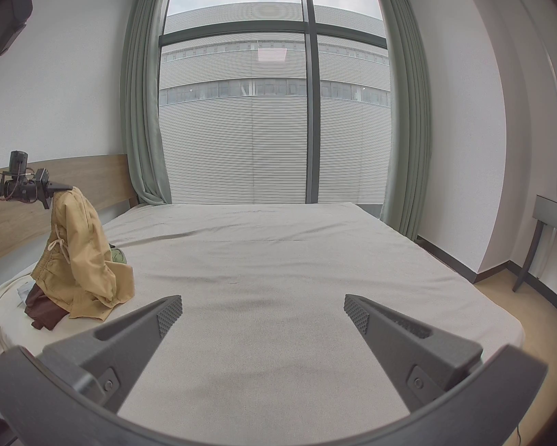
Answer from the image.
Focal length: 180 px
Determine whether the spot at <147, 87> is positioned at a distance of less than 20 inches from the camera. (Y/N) N
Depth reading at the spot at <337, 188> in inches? Its depth is about 59.8 inches.
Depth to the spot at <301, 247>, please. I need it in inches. 30.6 inches or so.
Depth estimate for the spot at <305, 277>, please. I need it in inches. 22.9 inches.
